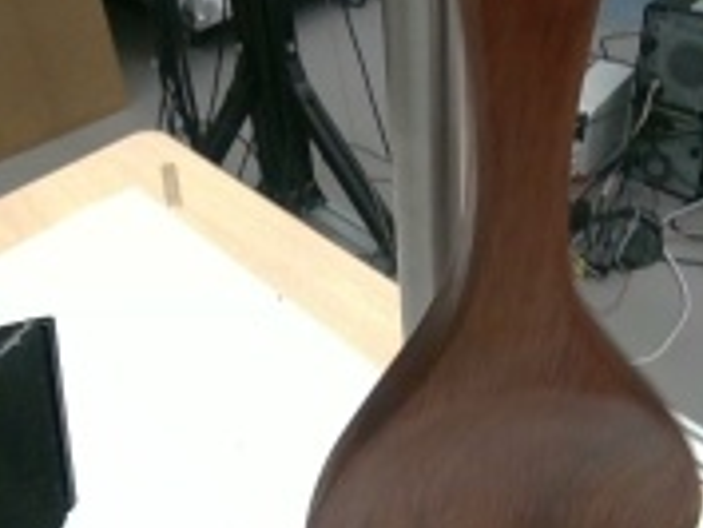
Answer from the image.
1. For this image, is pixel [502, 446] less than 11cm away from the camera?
No
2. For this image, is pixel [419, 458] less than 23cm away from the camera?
Yes
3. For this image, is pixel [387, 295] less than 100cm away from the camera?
Yes
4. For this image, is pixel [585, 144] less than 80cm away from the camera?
No
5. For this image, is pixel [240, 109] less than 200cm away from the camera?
Yes
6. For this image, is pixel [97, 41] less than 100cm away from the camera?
No
